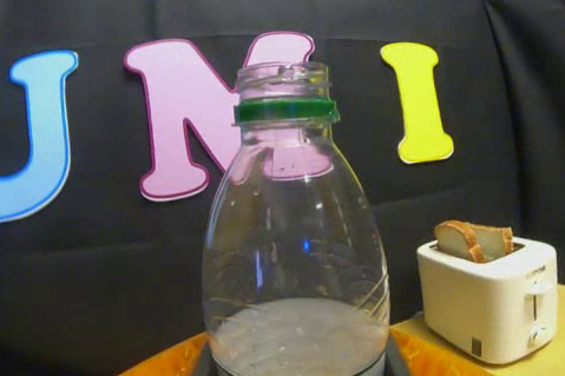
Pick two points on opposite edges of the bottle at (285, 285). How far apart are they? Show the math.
Real size ≈ 5.5 cm
Opposite edges: (203, 285), (388, 285)
Size in the image = 388 - 203 = 185 px
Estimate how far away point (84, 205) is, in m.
0.53
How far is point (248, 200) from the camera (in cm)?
10.5
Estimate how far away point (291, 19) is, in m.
0.70
